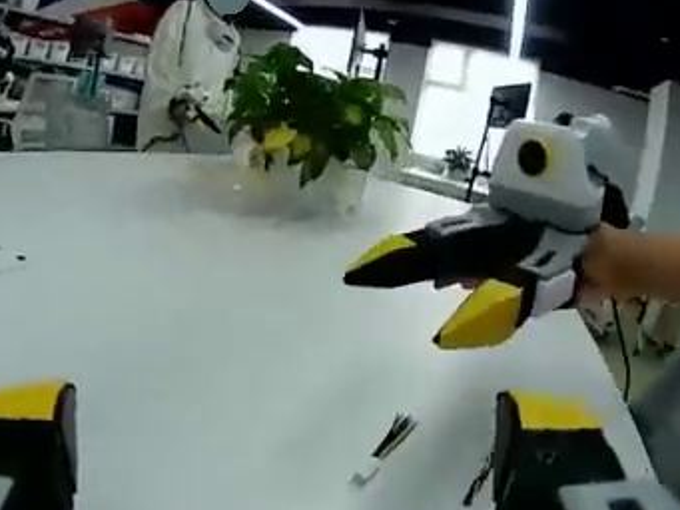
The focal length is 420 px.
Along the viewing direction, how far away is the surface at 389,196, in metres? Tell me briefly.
In this image, the depth of the surface at 389,196 is roughly 1.396 m.
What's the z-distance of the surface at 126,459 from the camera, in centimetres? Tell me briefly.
The camera is separated from the surface at 126,459 by 17.7 cm.
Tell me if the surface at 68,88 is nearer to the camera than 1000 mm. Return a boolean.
False
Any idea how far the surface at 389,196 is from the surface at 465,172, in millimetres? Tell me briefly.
The estimated distance from the surface at 465,172 to the surface at 389,196 is 2907 mm.
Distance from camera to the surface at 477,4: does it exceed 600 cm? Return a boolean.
False
